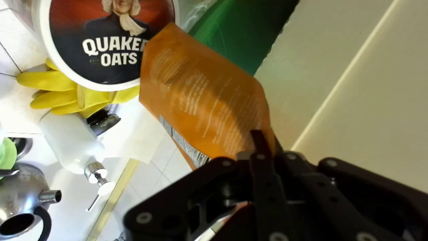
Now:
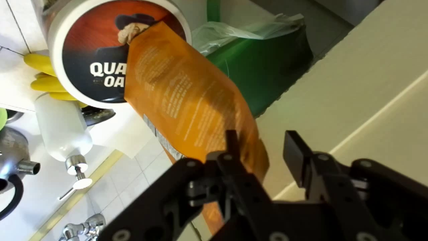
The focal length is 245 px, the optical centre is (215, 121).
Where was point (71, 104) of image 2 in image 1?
[75, 117]
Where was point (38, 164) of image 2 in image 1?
[58, 191]
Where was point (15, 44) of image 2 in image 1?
[3, 66]
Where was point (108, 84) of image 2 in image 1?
[105, 63]
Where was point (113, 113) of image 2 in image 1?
[118, 118]
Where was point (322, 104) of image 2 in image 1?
[330, 19]
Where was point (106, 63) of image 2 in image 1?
[98, 38]
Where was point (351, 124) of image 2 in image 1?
[366, 27]
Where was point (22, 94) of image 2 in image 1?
[25, 119]
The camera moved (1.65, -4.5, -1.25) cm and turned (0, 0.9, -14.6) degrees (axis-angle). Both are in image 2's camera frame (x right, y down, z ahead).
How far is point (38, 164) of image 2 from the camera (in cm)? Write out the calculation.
In image 1: (58, 191)
Lens distortion: small
Corrected for the turn = (58, 191) rotated by (0, -0.9, 14.6) degrees = (40, 149)
Disparity in y = 149 - 164 = -15 px
Pixels from centre = 149 - 121 = 28 px
Depth = (focal length * move down - pixels from centre * move ahead) / disparity = (245 * (-4.5) - 28 * (-1.25)) / (-15) = (-1102.5 - (-35)) / (-15) = -1067.5 / (-15) = 71.2 cm
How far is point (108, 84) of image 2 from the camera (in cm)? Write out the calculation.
In image 1: (105, 63)
Lens distortion: small
Corrected for the turn = (105, 63) rotated by (0, -0.9, 14.6) degrees = (119, 36)
Disparity in y = 36 - 84 = -48 px
Pixels from centre = 36 - 121 = -85 px
Depth = (focal length * move down - pixels from centre * move ahead) / disparity = (245 * (-4.5) - (-85) * (-1.25)) / (-48) = (-1102.5 - 106.25) / (-48) = -1208.75 / (-48) = 25.2 cm
